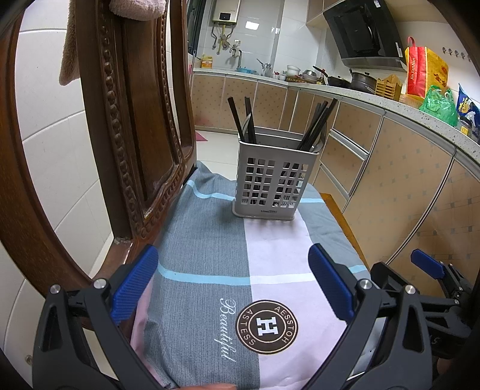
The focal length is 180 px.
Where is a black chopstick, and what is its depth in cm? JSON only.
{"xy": [242, 137], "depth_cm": 30.2}
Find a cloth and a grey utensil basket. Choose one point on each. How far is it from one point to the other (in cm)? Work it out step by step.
Cloth: pixel (220, 262), depth: about 28.0 cm
Grey utensil basket: pixel (274, 172), depth: about 31.8 cm
Offset across the image: about 17.2 cm
Depth offset = 31.8 - 28.0 = 3.8 cm
Distance = sqrt(offset across the image^2 + depth offset^2) = sqrt(17.2^2 + 3.8^2) = 17.6 cm
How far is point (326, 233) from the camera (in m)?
0.346
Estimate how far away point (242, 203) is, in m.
0.361
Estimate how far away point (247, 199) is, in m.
0.354
